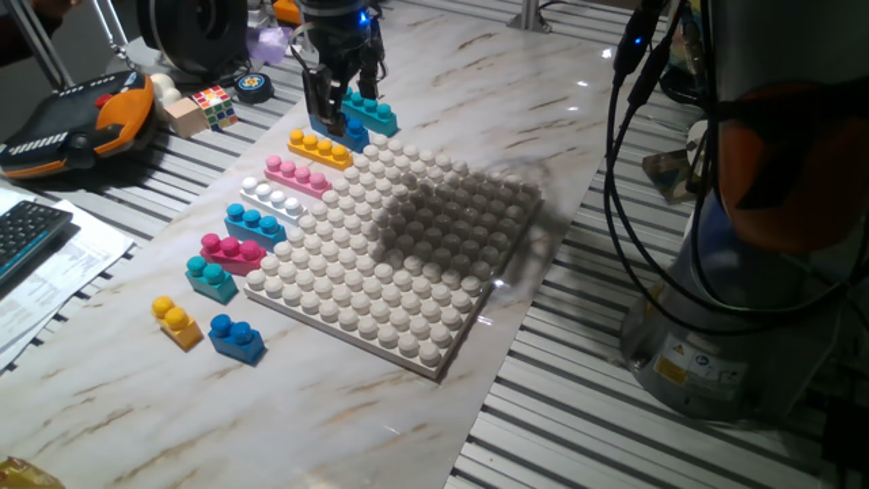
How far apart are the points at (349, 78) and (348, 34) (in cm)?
6.6
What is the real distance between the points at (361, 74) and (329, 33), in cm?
13.4
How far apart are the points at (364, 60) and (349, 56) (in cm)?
2.7
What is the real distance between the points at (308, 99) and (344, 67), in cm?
5.9
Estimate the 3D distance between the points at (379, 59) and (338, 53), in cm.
10.3
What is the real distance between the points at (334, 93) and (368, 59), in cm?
7.0
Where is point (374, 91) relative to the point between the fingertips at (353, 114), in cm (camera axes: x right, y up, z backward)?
2.6, 3.4, -1.4
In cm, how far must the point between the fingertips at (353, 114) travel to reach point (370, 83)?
4.9
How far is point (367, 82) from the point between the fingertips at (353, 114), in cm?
4.9
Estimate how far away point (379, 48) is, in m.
0.824
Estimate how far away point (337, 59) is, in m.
0.745
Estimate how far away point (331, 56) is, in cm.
73.6
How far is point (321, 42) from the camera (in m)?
0.725
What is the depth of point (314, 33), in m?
0.721
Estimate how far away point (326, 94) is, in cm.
74.4
